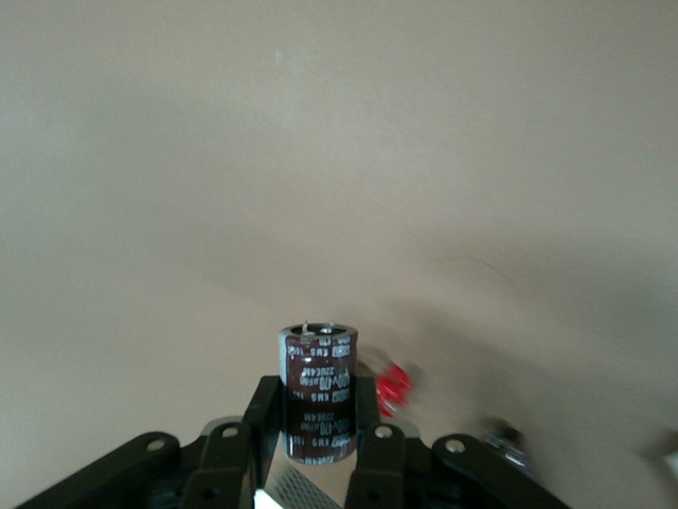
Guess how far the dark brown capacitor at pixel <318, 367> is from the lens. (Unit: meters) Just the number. 0.142
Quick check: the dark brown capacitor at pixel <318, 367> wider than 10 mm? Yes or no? Yes
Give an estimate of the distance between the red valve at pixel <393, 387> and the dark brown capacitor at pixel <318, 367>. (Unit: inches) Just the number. 5.4
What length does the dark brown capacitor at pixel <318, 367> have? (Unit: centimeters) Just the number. 5.0
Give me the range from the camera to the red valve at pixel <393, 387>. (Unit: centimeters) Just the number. 26.3
